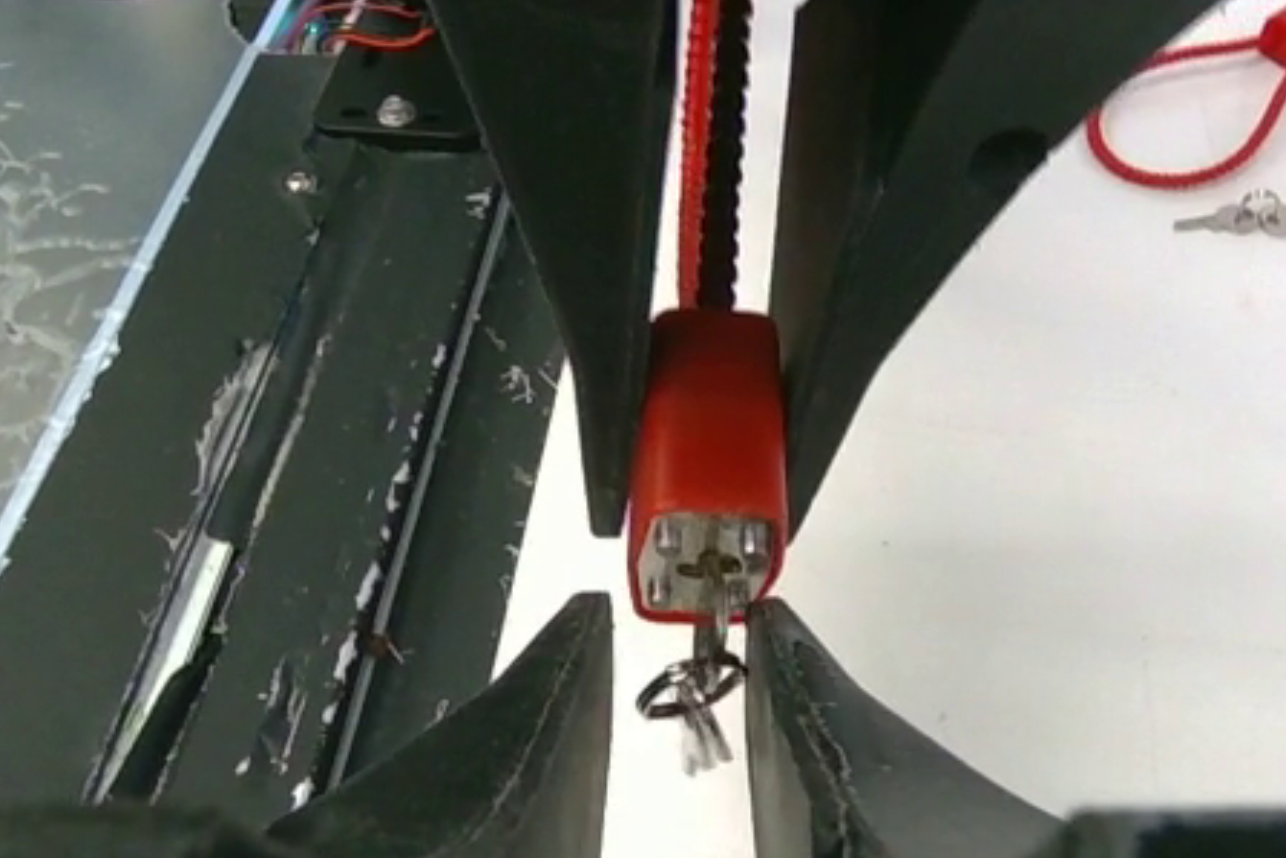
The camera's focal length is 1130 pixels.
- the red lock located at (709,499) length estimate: 4 cm.
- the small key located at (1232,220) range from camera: 43 cm.
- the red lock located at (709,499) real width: 2 cm.
